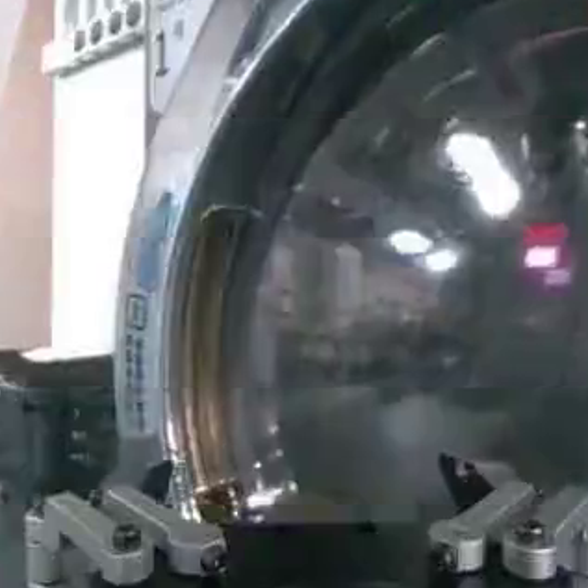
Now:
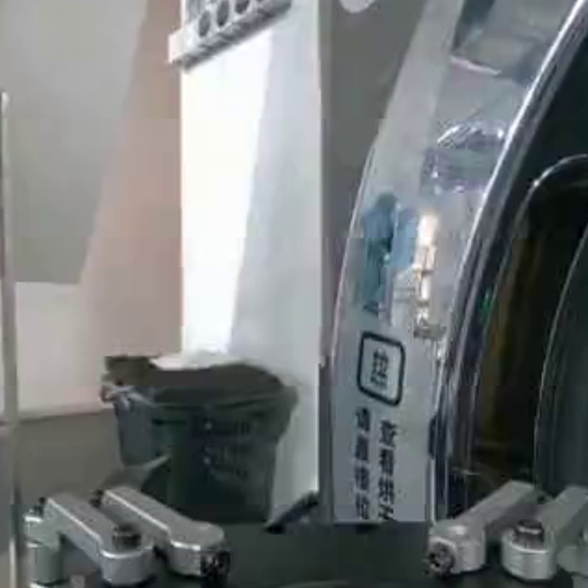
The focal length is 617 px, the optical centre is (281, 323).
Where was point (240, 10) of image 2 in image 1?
[112, 32]
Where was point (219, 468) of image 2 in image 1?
[80, 450]
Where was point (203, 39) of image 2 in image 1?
[77, 54]
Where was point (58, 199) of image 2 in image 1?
out of view
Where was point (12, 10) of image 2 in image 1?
out of view
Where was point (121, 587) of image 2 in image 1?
on the gripper
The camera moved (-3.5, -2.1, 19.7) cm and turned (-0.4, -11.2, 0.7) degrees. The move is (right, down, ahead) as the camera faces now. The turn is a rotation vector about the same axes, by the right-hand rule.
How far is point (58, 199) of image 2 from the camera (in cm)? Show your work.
In image 1: out of view, so can't triangulate
Depth ≈ 141.5 cm
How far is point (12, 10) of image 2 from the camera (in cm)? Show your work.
In image 1: out of view, so can't triangulate
Depth ≈ 121.3 cm
